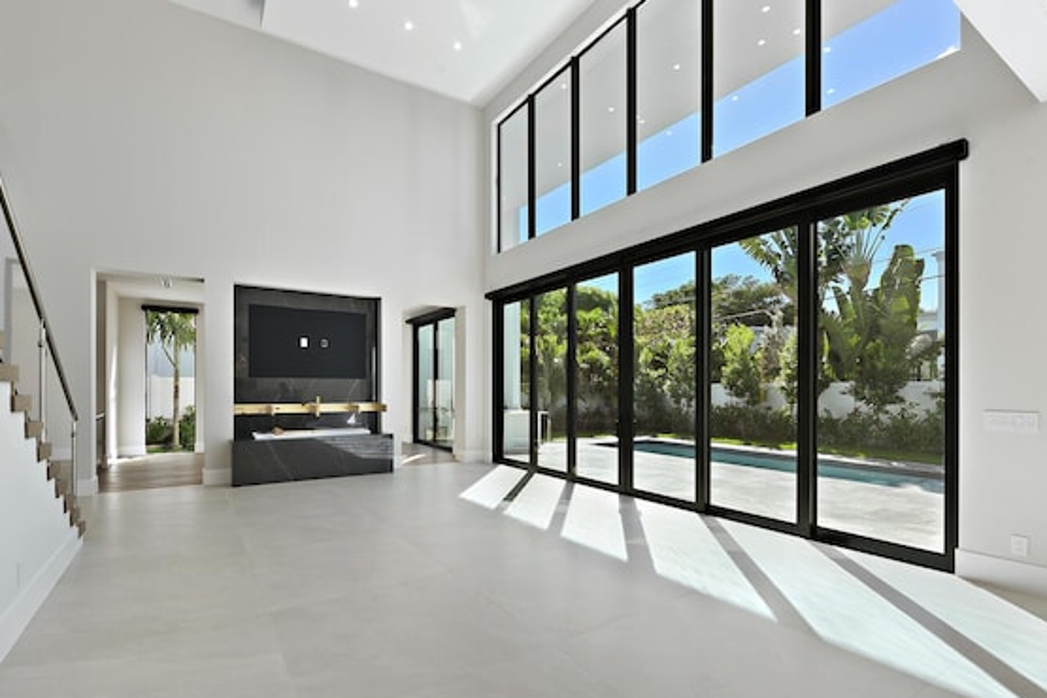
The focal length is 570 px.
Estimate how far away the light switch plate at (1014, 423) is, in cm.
341.0
